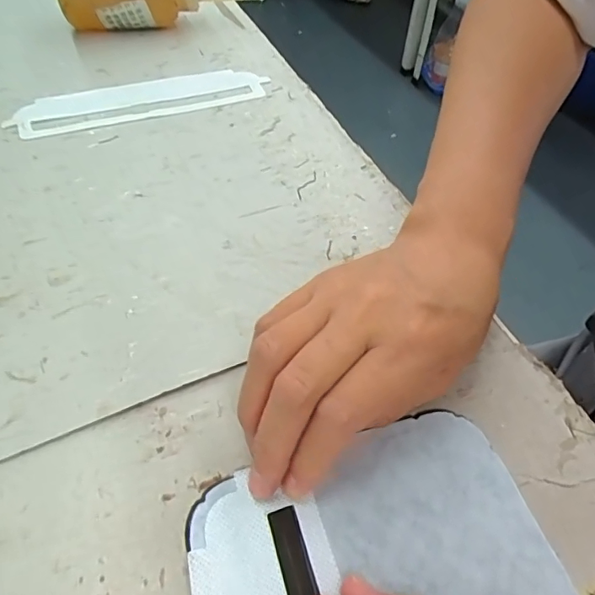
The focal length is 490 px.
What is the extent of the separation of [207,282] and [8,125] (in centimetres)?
21.1

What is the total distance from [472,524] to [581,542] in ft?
0.14

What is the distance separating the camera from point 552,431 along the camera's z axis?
0.705 ft

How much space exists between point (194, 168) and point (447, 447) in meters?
0.23

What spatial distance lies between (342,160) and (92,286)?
0.589ft

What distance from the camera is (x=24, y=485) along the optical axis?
201mm

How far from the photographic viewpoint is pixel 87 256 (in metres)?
0.28

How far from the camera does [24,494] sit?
0.653 feet

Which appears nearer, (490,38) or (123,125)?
(490,38)

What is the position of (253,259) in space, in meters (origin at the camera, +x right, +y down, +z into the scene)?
(-0.025, -0.021, 0.276)

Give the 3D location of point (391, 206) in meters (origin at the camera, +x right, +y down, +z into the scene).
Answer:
(0.059, -0.058, 0.307)

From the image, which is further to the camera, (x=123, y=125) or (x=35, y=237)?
(x=123, y=125)

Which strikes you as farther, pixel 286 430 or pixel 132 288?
pixel 132 288

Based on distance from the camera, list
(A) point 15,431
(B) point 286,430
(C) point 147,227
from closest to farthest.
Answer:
(B) point 286,430
(A) point 15,431
(C) point 147,227

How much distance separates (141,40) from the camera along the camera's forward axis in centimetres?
44.3

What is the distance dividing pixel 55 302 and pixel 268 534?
0.16 m

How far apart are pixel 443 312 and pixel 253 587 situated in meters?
0.12

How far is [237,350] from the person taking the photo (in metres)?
0.24

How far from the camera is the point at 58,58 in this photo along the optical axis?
417mm

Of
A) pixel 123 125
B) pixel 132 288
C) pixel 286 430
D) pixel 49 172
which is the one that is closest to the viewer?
pixel 286 430

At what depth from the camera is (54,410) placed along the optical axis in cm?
22.0

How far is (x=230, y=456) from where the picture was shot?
0.21 meters

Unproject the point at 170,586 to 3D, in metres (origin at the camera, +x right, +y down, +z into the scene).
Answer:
(-0.046, 0.105, 0.180)
